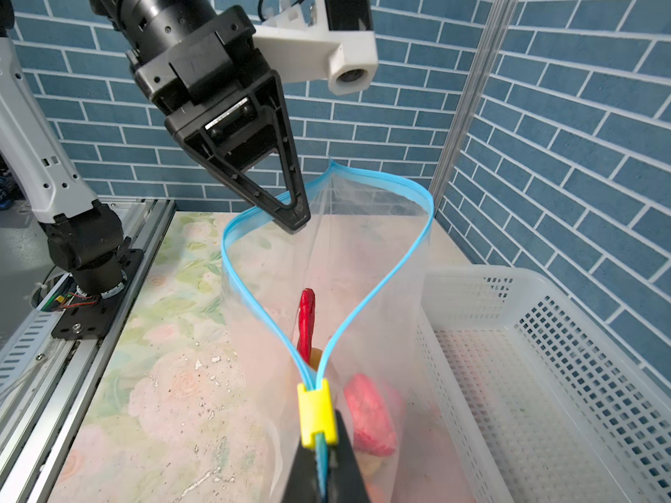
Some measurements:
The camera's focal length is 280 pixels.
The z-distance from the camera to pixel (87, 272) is 41.4 cm.
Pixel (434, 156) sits 81.3 cm from the camera.
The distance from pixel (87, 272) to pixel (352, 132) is 60.7 cm.
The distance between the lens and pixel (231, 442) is 33.1 cm.
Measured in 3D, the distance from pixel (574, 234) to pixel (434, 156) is 39.6 cm.
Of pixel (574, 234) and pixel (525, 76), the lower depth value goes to pixel (574, 234).
